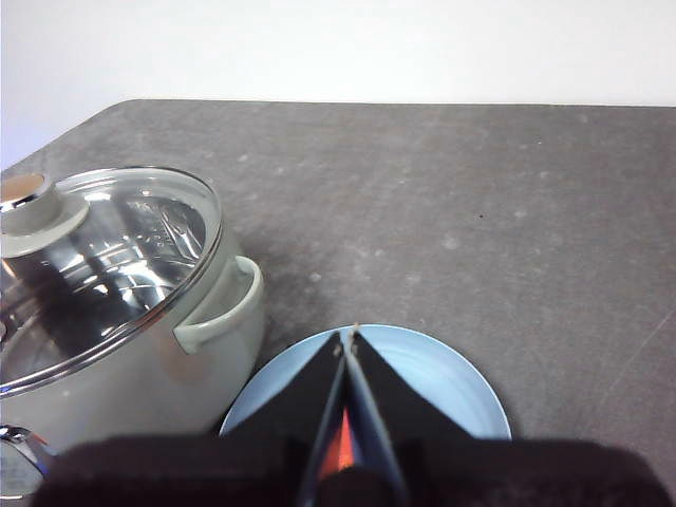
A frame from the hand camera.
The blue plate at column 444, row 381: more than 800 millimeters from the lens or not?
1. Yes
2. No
2
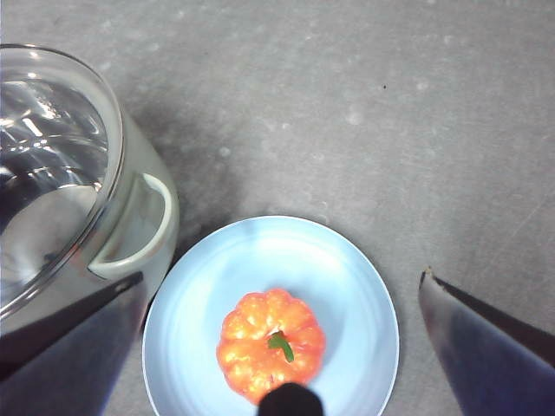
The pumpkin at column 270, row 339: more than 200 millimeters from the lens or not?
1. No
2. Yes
2
